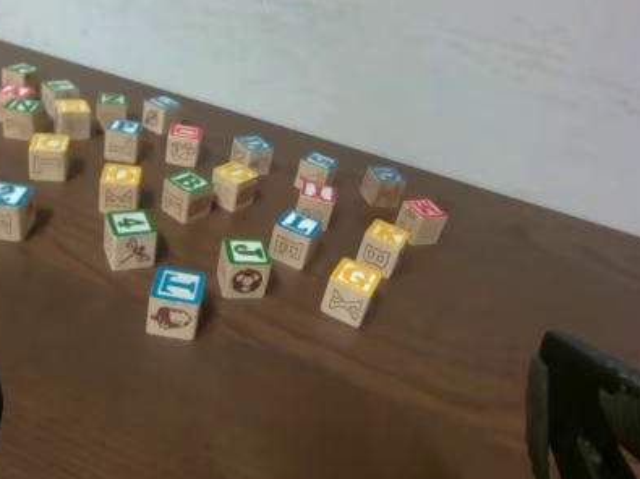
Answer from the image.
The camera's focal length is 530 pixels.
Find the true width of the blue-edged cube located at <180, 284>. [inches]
1.2in
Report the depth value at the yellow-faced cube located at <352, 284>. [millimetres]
356mm
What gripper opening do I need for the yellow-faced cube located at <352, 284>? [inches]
1.1in
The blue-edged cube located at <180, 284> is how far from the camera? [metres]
0.321m
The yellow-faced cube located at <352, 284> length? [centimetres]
4.2cm
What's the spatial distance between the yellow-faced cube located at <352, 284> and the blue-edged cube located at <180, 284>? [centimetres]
11.7cm
